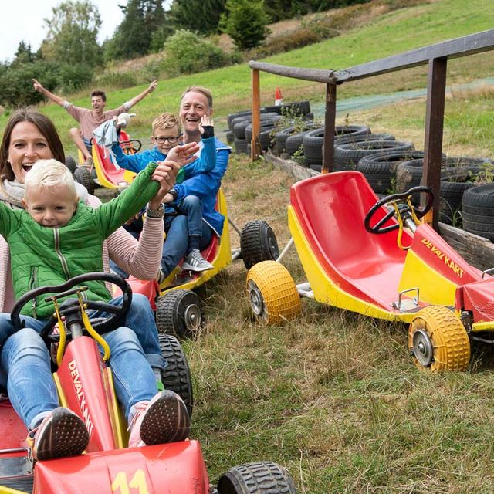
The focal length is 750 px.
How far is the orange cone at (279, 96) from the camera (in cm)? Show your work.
Edge pixels: (279, 87), (279, 106)
Real span ≈ 34.1 cm
Apparent span = 106 - 87 = 19 px
Distance from the camera = focal length · real span / apparent span = 750 · 34.1 / 19 = 1346.1 cm
